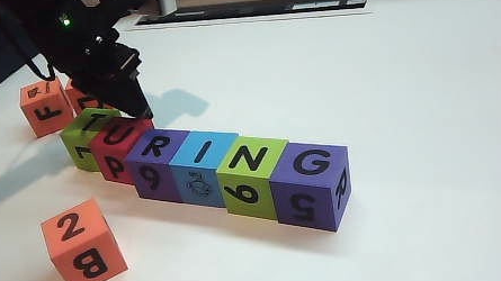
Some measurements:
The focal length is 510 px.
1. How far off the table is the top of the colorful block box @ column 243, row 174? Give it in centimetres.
5.1
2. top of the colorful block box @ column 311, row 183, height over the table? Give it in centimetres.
5.0
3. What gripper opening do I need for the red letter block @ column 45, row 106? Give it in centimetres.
5.5
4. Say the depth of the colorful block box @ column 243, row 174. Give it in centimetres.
41.9
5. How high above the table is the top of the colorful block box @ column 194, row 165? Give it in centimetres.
5.1
